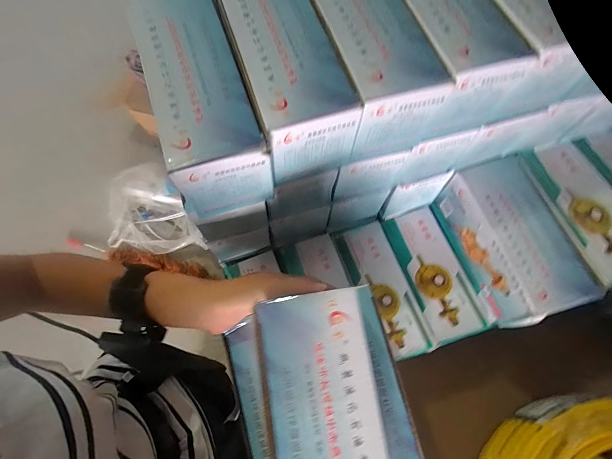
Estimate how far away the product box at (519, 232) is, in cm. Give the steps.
Endpoints: (465, 169), (554, 313)
Actual size ≈ 21.0 cm
Apparent size = √((554 - 465)² + (313 - 169)²) = 169 px
Focal length ≈ 320 px
Depth = focal length × actual size / apparent size = 320 × 21.0 / 169 = 39.8 cm
